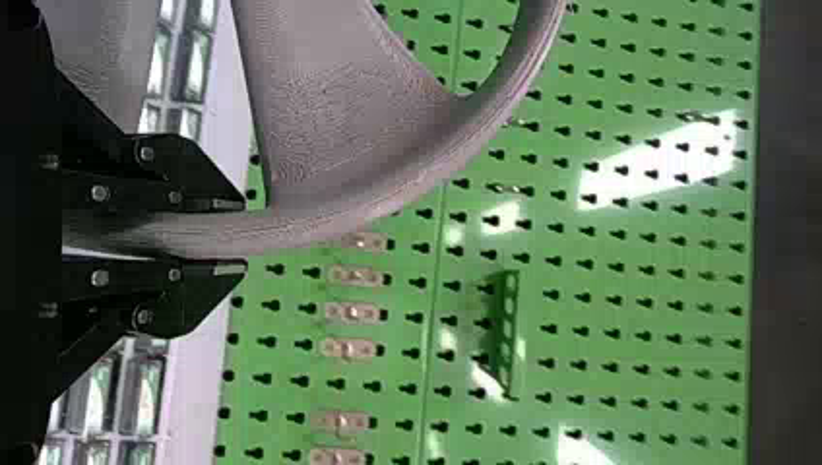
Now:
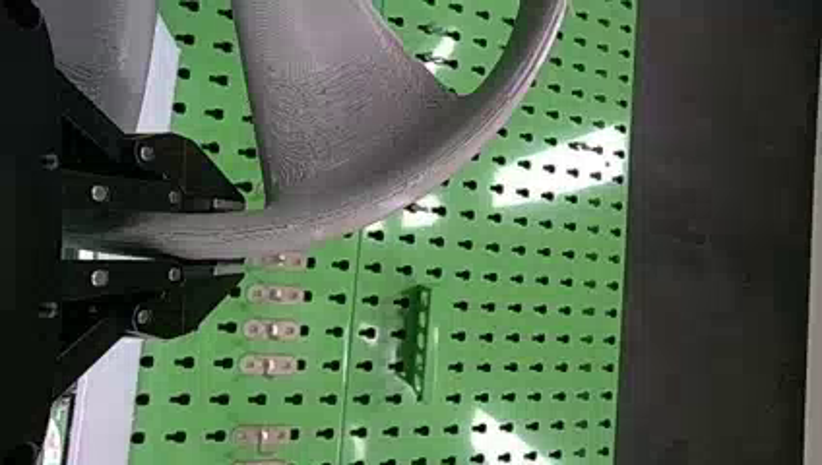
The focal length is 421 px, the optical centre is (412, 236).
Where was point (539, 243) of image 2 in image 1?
[643, 227]
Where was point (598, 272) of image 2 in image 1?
[716, 262]
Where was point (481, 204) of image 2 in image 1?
[574, 184]
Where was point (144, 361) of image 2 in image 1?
[231, 338]
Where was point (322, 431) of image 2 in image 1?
[401, 421]
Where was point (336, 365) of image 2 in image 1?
[416, 352]
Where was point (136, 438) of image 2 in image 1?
[223, 413]
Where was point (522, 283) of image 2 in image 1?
[623, 273]
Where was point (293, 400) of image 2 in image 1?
[372, 386]
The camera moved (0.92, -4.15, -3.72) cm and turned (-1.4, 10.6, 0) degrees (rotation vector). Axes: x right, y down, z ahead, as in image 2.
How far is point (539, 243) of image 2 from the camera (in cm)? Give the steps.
Match in image 1: (643, 227)
Lens distortion: small
Without the rotation = (643, 227) rotated by (1.4, -10.6, 0) degrees = (550, 218)
Shift in y = 218 - 243 = -25 px
Pixels from centre = 218 - 236 = -18 px
Depth = (focal length * move down - pixels from centre * move ahead) / shift = (421 * (-4.15) - (-18) * (-3.72)) / (-25) = (-1747.15 - 66.96) / (-25) = -1814.11 / (-25) = 72.6 cm
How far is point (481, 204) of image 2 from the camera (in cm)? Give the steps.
Match in image 1: (574, 184)
Lens distortion: small
Without the rotation = (574, 184) rotated by (1.4, -10.6, 0) degrees = (490, 176)
Shift in y = 176 - 204 = -28 px
Pixels from centre = 176 - 236 = -60 px
Depth = (focal length * move down - pixels from centre * move ahead) / shift = (421 * (-4.15) - (-60) * (-3.72)) / (-28) = (-1747.15 - 223.2) / (-28) = -1970.35 / (-28) = 70.4 cm
